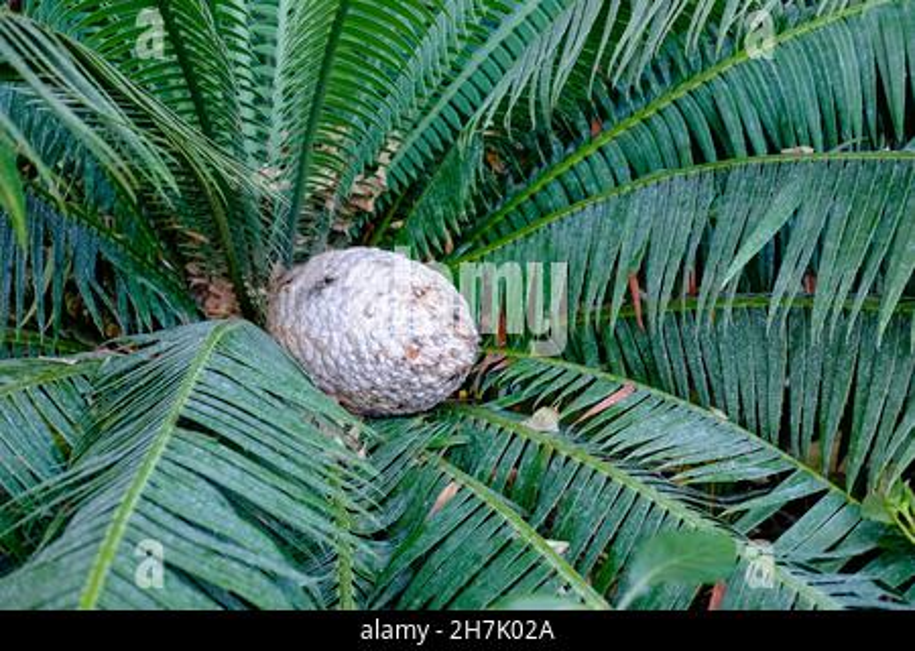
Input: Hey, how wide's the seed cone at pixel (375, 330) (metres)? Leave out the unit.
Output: 0.20
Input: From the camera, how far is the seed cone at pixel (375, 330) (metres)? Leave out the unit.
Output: 1.95
